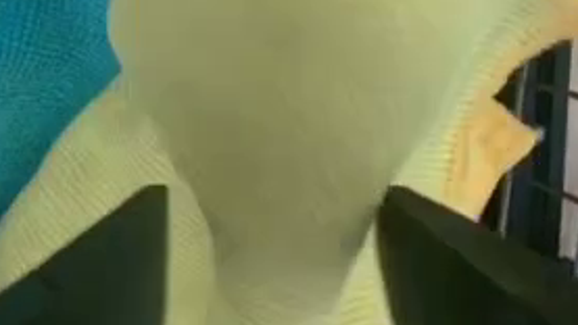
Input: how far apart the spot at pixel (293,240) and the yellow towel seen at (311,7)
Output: 40 millimeters
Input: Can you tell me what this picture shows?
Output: A close-up of pale yellow cloth held near two dark gripper fingers, with blue fabric at the upper left and a dark rack-like object on the right.
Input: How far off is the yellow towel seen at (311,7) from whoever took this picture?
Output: 91 millimeters
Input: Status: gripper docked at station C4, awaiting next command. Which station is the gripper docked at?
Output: Station C4
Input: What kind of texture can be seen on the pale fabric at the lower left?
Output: Fine ribbed lines
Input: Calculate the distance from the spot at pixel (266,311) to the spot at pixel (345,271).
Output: 15 millimeters
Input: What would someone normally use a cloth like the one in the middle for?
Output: It is normally used for wiping or drying things.
